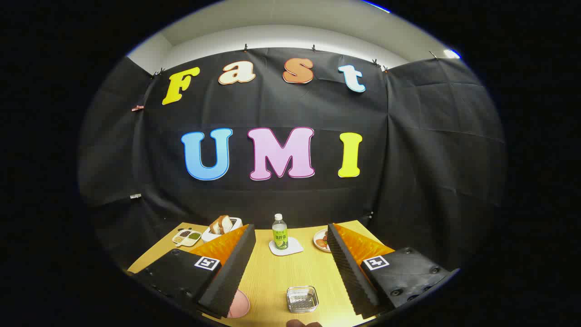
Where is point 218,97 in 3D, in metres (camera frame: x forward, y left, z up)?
(0.669, 0.435, 0.469)

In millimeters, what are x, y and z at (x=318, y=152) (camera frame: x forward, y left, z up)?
(793, -128, 107)

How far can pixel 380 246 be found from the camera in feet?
0.288

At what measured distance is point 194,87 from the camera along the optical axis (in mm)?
627

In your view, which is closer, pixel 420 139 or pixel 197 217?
pixel 420 139

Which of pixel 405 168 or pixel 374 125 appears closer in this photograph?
pixel 405 168

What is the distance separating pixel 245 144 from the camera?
73.4cm

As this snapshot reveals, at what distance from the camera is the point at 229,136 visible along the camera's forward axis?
71.7 cm

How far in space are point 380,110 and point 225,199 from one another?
1178 millimetres

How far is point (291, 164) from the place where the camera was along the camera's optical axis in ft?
2.559

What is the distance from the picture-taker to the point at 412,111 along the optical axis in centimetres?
65.2

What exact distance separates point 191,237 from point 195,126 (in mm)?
709

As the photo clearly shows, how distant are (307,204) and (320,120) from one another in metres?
0.548

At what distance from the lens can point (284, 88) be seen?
2.353 feet

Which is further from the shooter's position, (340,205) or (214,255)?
(340,205)

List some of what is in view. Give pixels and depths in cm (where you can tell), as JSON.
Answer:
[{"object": "wire cutlery holder", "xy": [302, 299]}, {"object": "pink plate", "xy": [239, 304]}, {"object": "bench", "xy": [281, 277], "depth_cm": 39.0}, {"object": "coaster", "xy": [294, 246], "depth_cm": 58.5}]

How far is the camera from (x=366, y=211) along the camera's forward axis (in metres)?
0.902

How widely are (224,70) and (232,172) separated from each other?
0.732m
